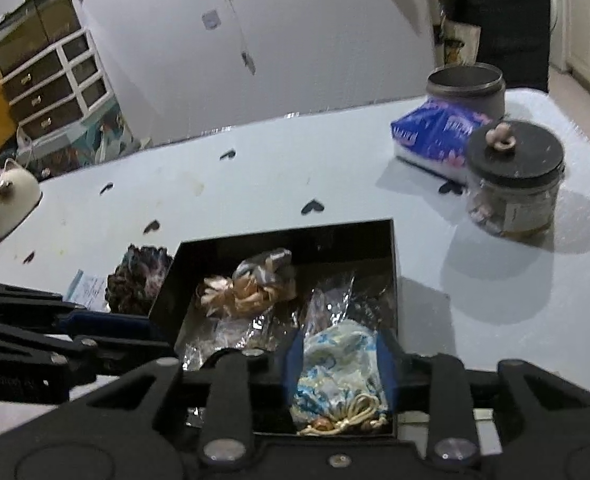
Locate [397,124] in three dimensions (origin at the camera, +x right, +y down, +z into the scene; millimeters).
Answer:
(122, -141, 451)

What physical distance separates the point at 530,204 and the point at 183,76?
4.094 ft

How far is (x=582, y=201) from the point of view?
0.337 metres

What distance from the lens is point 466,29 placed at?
1.026 meters

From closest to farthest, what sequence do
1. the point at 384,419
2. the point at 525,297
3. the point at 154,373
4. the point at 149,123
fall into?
the point at 154,373 → the point at 384,419 → the point at 525,297 → the point at 149,123

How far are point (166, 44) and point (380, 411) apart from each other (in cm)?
133.3

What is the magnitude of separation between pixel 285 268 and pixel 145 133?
1312 millimetres

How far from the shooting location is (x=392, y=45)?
108.0 cm

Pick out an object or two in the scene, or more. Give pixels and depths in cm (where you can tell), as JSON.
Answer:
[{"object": "blue tissue pack", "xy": [434, 132], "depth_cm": 41.4}, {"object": "metal tin", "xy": [467, 84], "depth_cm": 48.9}, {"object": "white cat-shaped pot", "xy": [7, 201], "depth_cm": 68.6}, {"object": "black open box", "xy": [389, 272]}, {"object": "blue-white drawstring pouch", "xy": [340, 374], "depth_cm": 22.7}, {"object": "peach ribbon bow", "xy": [234, 295], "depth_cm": 34.0}]

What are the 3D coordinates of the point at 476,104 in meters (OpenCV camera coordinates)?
(0.233, -0.179, 0.451)

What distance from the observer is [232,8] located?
1071 millimetres

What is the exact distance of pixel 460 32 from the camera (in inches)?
40.99

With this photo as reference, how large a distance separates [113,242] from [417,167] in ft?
1.425

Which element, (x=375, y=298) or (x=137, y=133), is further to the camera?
(x=137, y=133)

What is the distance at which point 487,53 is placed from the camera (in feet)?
3.475

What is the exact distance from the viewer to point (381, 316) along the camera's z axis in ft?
0.968

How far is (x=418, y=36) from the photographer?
41.15 inches

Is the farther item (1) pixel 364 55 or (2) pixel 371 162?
(1) pixel 364 55
